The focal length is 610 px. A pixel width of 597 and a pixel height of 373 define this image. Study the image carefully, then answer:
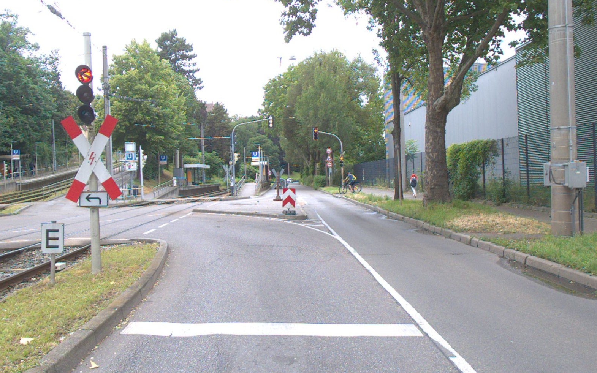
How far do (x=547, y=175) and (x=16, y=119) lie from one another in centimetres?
7479

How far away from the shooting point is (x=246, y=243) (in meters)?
14.4

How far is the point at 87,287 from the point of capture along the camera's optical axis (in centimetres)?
797

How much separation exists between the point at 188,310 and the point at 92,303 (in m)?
1.07

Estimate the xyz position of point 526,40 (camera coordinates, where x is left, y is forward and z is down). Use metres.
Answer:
(-6.45, 17.30, -3.92)

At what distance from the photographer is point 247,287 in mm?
8581

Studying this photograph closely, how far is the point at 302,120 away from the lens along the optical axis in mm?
69156

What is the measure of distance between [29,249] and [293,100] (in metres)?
65.4

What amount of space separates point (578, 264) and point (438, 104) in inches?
452

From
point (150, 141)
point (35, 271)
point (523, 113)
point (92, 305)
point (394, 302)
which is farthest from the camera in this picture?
point (150, 141)

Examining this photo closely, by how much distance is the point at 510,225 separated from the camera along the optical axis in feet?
53.1

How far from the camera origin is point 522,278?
986 centimetres

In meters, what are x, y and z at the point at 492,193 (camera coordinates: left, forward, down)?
(-8.57, 27.16, 0.28)

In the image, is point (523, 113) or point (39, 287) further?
point (523, 113)

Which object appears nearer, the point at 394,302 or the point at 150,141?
the point at 394,302

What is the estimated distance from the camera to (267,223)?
68.4 feet

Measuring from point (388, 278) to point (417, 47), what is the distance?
1515cm

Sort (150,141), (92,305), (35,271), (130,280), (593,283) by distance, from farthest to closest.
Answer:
(150,141), (35,271), (593,283), (130,280), (92,305)

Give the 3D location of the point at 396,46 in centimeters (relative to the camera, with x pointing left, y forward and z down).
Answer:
(-398, 2496, -544)

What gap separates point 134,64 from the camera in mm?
59867

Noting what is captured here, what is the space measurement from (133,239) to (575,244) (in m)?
9.93

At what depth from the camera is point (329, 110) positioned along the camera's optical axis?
68.4 m

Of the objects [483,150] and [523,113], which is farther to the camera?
[523,113]
